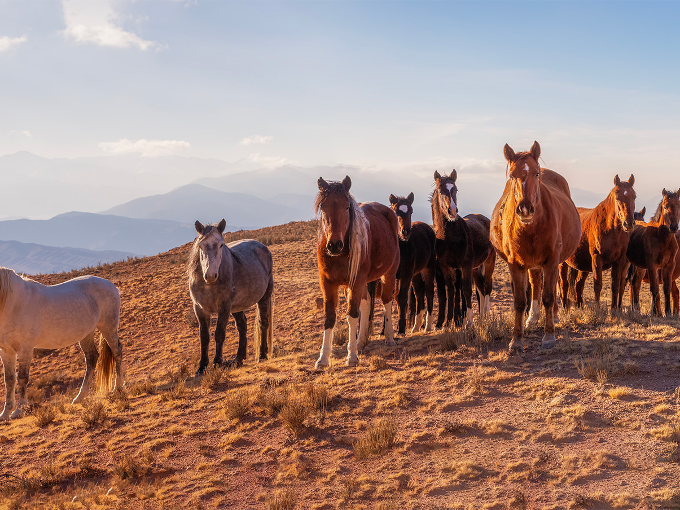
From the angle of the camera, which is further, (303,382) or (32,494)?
(303,382)

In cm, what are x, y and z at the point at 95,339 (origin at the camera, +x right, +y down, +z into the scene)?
(-452, 157, 1045)

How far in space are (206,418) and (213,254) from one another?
2.72 metres

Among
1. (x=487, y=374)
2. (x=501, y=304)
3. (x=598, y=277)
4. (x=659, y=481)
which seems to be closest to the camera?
(x=659, y=481)

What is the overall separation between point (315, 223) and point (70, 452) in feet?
97.8

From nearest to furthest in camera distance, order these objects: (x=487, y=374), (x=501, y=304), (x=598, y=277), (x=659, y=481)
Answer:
(x=659, y=481) → (x=487, y=374) → (x=598, y=277) → (x=501, y=304)

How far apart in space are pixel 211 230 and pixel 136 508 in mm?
4772

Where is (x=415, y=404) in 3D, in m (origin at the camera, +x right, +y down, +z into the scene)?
(0.88, 1.75, 6.37)

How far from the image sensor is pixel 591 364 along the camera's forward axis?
6.57 metres

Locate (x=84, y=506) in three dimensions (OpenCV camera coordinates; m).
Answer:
(-2.35, 2.32, 5.21)

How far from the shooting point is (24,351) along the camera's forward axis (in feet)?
29.3

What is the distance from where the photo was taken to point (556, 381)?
21.0 feet

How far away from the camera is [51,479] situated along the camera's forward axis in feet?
19.6

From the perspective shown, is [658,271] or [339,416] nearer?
[339,416]

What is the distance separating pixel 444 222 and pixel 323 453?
5.87 meters

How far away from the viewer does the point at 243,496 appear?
5.07 m

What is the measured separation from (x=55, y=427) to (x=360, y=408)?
433cm

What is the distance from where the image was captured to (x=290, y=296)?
16.9m

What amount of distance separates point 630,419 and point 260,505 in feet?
12.1

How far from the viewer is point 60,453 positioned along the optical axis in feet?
21.8

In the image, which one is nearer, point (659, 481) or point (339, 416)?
point (659, 481)

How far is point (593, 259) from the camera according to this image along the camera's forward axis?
10510 mm

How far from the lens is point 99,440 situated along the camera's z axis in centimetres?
690
